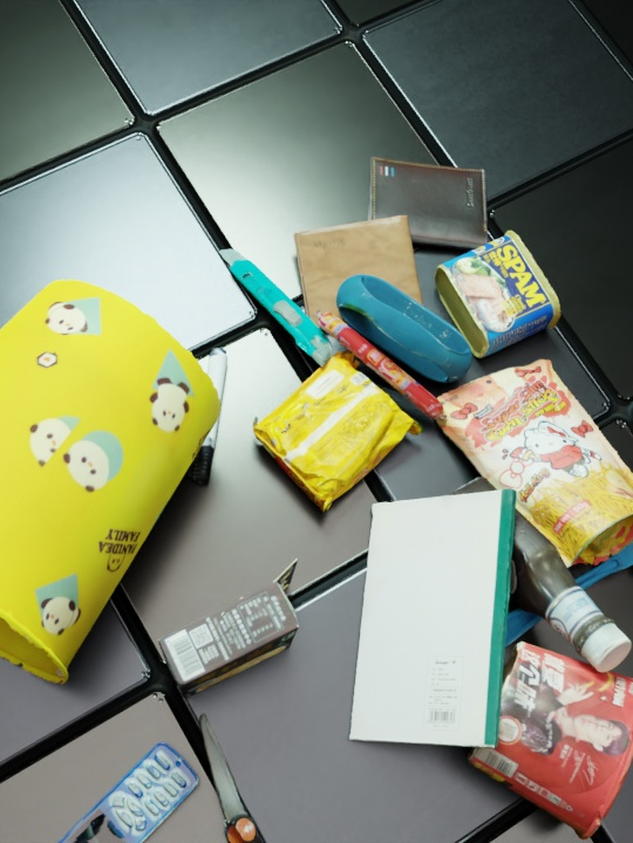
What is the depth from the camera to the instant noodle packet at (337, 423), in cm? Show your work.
Opposite edges: (285, 472), (382, 388)
Actual size across the view: about 11.8 cm
Apparent size = sqrt((382 - 285)^2 + (472 - 388)^2) = 128 px
Focal length: about 1080 px
Depth = focal length * actual size / apparent size = 1080 * 11.8 / 128 = 99.6 cm
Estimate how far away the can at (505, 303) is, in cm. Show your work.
Opposite edges: (449, 316), (542, 271)
Actual size across the view: about 10.0 cm
Apparent size = sqrt((542 - 449)^2 + (316 - 271)^2) = 103 px
Depth = focal length * actual size / apparent size = 1080 * 10.0 / 103 = 104.9 cm
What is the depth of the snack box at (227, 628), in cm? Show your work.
Opposite edges: (156, 645), (298, 561)
Actual size across the view: about 13.5 cm
Apparent size = sqrt((298 - 156)^2 + (645 - 561)^2) = 165 px
Depth = focal length * actual size / apparent size = 1080 * 13.5 / 165 = 88.4 cm
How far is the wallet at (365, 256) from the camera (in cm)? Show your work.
Opposite edges: (298, 275), (414, 258)
Actual size across the view: about 11.4 cm
Apparent size = sqrt((414 - 298)^2 + (275 - 258)^2) = 117 px
Depth = focal length * actual size / apparent size = 1080 * 11.4 / 117 = 105.2 cm
